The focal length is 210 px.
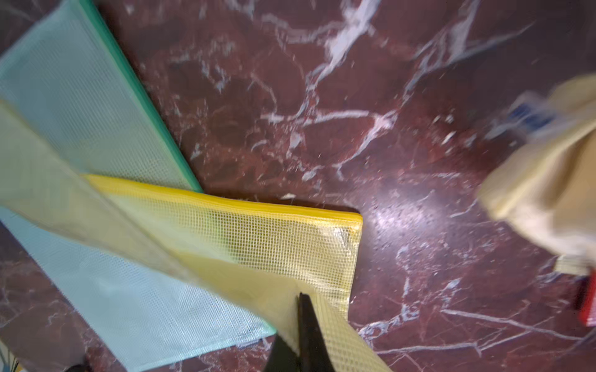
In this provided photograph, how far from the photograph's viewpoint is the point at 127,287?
246 millimetres

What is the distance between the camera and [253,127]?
181mm

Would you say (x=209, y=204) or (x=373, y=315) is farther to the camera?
(x=373, y=315)

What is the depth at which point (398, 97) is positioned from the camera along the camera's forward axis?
0.164m

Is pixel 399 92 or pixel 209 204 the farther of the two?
pixel 209 204

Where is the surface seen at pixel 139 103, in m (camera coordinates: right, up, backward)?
(-0.137, 0.066, -0.181)

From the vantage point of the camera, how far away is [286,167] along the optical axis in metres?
0.189

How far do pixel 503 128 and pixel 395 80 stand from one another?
0.093 metres

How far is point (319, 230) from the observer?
0.640ft

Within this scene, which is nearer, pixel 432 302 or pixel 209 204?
pixel 209 204

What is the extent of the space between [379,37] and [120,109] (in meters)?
0.225

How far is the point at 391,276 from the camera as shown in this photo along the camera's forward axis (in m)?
0.211

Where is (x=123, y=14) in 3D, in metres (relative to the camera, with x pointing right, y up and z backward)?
(-0.138, 0.127, -0.165)

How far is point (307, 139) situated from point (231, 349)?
261mm

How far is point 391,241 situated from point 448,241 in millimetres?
52

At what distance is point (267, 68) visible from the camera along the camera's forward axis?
167mm

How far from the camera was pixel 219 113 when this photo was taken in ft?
0.592
